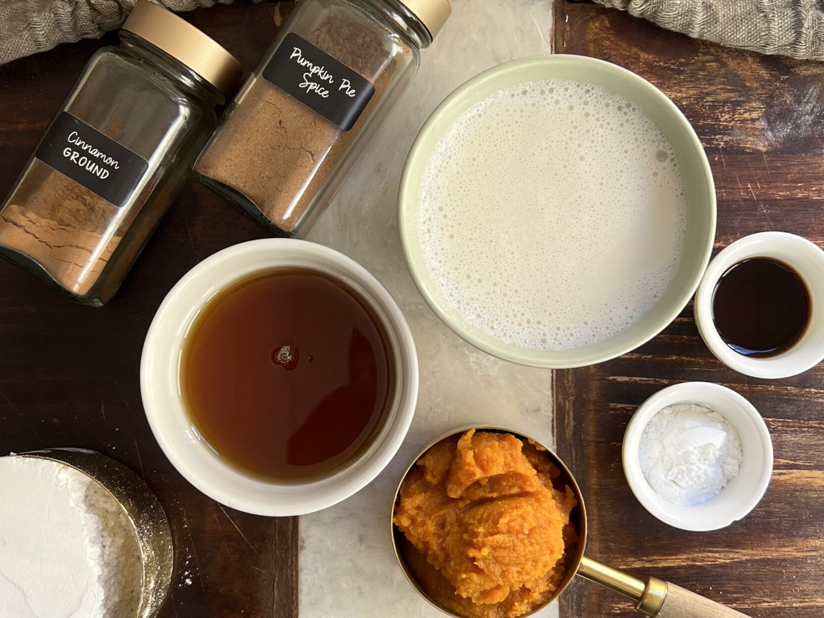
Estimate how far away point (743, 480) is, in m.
0.34
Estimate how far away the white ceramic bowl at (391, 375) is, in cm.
31.3
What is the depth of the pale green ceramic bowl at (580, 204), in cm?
31.9
